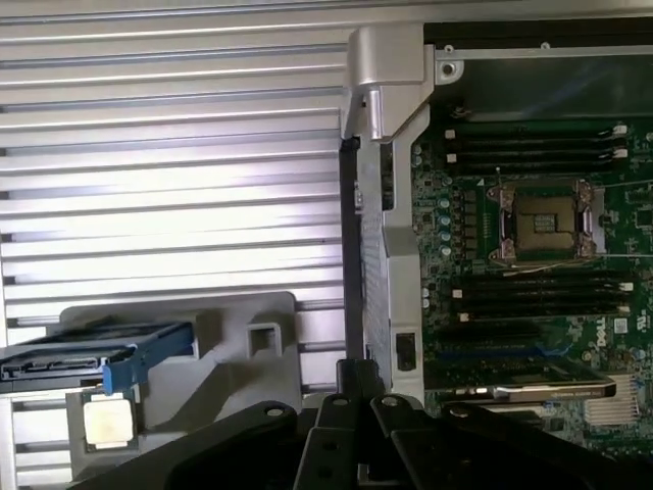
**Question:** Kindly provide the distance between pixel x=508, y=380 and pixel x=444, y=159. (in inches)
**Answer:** roughly 7.3 inches

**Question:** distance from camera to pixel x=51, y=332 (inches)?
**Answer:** The depth is 12.9 inches.

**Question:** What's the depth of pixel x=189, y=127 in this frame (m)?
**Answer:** 0.371 meters.

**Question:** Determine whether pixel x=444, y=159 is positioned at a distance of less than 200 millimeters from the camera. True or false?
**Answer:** false

